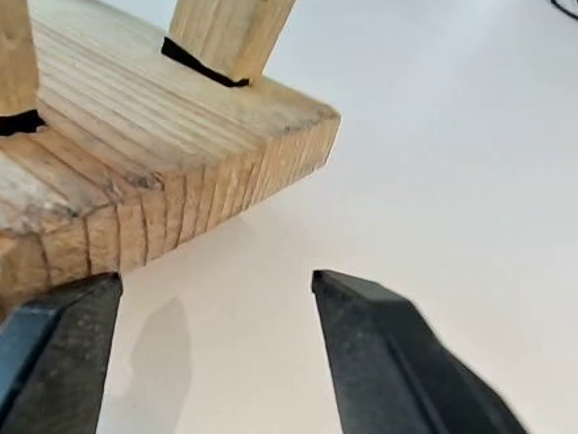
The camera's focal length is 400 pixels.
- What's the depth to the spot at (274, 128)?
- 143 millimetres
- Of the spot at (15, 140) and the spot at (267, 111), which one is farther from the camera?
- the spot at (267, 111)
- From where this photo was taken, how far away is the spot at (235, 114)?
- 143 millimetres
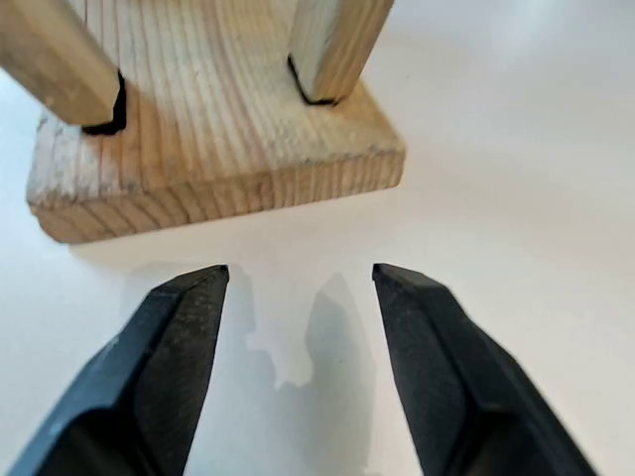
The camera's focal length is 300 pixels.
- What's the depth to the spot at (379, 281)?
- 93 millimetres
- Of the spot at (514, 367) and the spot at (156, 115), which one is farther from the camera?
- the spot at (156, 115)
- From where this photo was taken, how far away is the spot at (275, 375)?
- 109 millimetres
